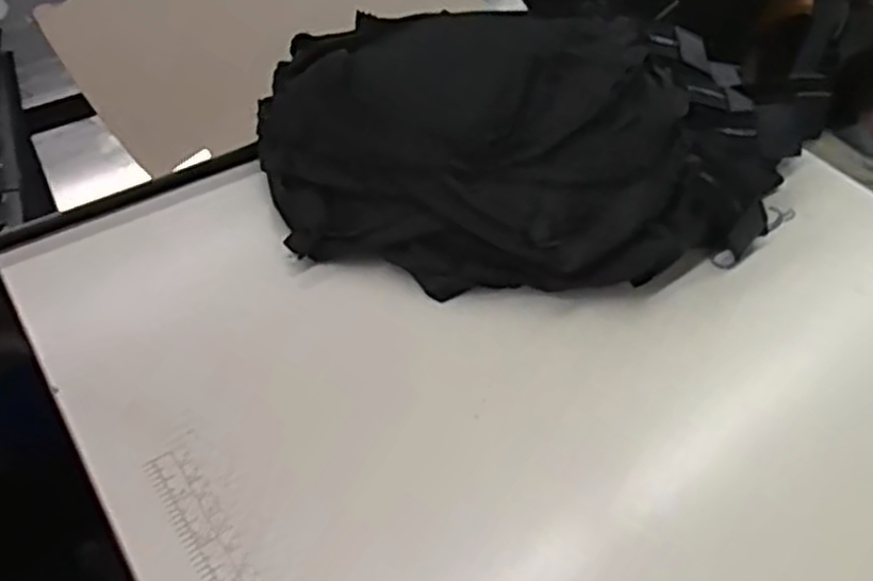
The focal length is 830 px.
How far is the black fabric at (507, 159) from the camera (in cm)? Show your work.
Edge pixels: (256, 127), (821, 127)
True size ≈ 37.2 cm
Size in the image = 821 - 256 = 565 px
Distance = focal length * true size / size in the image = 830 * 37.2 / 565 = 54.6 cm
